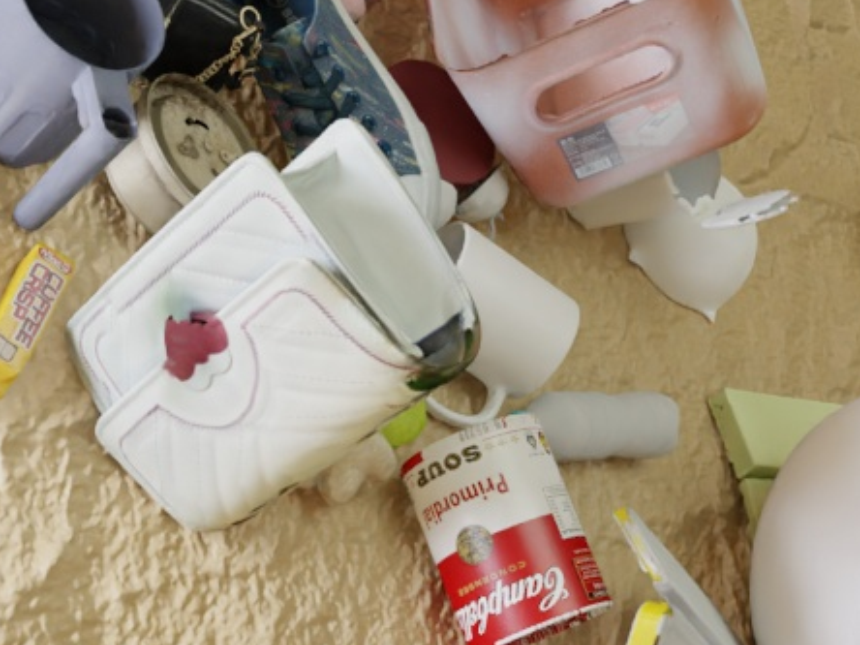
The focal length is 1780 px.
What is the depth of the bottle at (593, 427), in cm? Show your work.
Edges: (524, 409), (679, 409)
Real size ≈ 9.9 cm
Size in the image = 679 - 524 = 155 px
Depth = focal length × real size / size in the image = 1780 × 9.9 / 155 = 113.7 cm
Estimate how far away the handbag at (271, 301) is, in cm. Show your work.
Edges: (100, 446), (419, 209)
Real size ≈ 19.7 cm
Size in the image = √((419 - 100)² + (446 - 209)²) = 397 px
Depth = focal length × real size / size in the image = 1780 × 19.7 / 397 = 88.3 cm
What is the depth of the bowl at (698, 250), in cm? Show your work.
Edges: (748, 197), (657, 289)
Real size ≈ 9.5 cm
Size in the image = √((748 - 657)² + (289 - 197)²) = 129 px
Depth = focal length × real size / size in the image = 1780 × 9.5 / 129 = 131.1 cm
